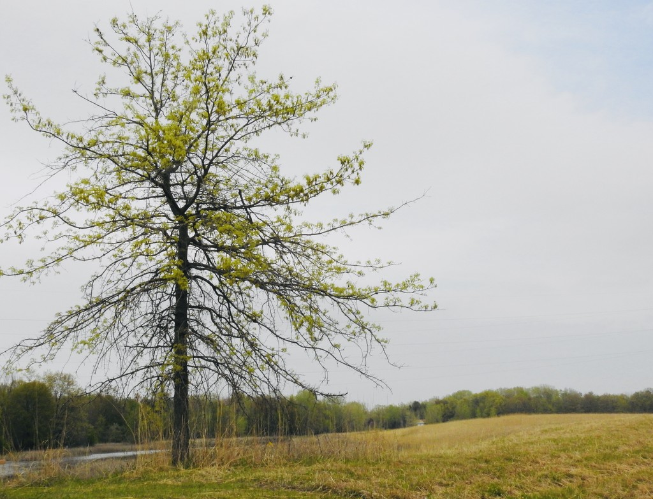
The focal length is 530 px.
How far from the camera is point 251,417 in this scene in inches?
392

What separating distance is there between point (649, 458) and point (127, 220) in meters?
10.00

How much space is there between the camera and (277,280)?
32.5 ft

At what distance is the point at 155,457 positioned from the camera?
9.44 m

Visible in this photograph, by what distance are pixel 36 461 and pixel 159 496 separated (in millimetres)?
3772

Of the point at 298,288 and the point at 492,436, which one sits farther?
the point at 492,436

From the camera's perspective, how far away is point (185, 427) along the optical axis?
9719 millimetres

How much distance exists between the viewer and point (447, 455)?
34.3 feet

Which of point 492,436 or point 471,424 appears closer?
point 492,436

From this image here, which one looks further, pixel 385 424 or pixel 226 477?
pixel 385 424

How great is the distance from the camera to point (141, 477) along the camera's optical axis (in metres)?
8.55

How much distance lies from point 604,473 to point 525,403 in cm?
4969

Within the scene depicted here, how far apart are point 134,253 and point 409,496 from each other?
6290 mm

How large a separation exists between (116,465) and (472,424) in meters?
32.1

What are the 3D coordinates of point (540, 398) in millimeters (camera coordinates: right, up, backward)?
(22001, -15345, -54219)

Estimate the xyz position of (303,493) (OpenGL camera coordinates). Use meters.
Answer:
(-0.29, -3.13, -6.77)

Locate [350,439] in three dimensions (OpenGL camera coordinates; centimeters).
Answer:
(48, -378, -1049)

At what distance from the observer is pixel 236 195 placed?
1050 cm

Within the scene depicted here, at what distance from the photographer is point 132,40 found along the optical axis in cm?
1111

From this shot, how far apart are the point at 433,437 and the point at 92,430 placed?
1715cm

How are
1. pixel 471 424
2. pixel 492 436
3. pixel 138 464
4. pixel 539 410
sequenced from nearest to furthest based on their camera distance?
pixel 138 464
pixel 492 436
pixel 471 424
pixel 539 410

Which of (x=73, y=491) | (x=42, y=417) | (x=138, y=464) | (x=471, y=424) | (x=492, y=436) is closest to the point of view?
(x=73, y=491)

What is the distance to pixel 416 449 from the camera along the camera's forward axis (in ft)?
44.4
